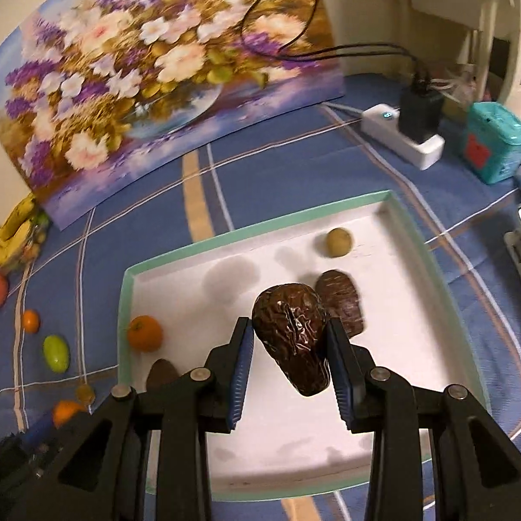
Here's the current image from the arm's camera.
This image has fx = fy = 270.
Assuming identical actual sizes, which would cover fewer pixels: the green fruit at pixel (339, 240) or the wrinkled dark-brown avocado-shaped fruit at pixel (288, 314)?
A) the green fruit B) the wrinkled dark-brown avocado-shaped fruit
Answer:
A
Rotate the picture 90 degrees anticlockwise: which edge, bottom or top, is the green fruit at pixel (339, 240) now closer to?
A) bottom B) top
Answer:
B
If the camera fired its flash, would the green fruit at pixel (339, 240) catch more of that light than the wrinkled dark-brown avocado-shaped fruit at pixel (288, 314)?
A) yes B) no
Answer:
B
